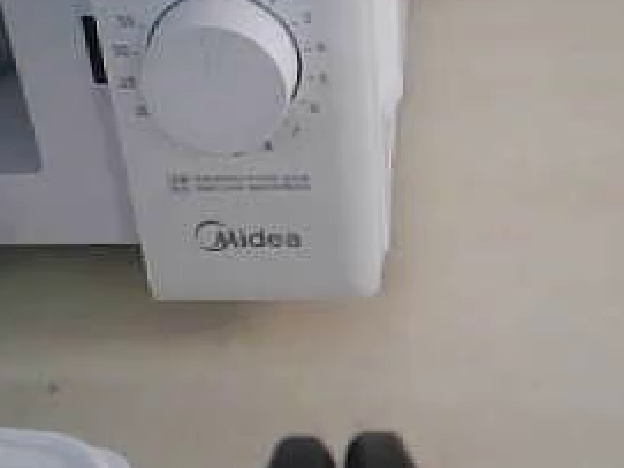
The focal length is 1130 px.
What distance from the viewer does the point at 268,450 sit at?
0.37 meters

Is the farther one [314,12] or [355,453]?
[314,12]

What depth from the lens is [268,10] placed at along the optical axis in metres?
0.33

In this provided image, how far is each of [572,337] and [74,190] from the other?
0.19 m

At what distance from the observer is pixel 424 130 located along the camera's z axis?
52.9cm

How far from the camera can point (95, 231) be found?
43.3 centimetres

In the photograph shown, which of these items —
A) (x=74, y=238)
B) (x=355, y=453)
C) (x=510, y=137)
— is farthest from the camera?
(x=510, y=137)

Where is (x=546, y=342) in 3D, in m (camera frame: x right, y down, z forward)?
(0.084, 0.039, 0.403)

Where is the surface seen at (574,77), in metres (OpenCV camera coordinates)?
(0.130, -0.078, 0.557)

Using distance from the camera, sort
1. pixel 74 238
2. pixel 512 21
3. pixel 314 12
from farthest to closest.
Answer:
pixel 512 21 > pixel 74 238 > pixel 314 12

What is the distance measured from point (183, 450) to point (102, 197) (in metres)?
0.10

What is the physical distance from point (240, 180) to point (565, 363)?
0.429 feet

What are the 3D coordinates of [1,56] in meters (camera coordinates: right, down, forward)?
(-0.130, -0.075, 0.481)

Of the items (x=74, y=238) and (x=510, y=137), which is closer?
(x=74, y=238)

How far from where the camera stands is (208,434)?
382 mm

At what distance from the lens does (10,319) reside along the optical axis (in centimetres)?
44.1

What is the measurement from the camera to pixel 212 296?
0.40 meters

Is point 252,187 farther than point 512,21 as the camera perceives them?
No

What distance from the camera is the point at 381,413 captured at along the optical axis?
0.38 meters

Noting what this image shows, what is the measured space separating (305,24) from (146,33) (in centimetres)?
4.8

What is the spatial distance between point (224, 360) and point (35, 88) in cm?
11.7

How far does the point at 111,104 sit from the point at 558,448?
0.18 m

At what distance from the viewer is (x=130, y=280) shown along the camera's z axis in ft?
1.49
